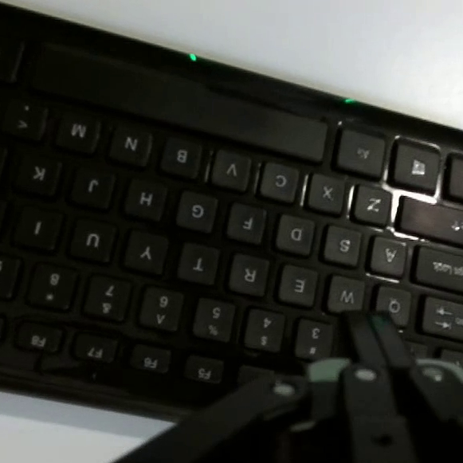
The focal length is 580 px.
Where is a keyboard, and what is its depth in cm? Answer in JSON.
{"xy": [71, 216], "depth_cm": 20.9}
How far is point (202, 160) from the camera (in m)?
0.22
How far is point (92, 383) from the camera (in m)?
0.20
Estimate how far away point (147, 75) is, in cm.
22.0
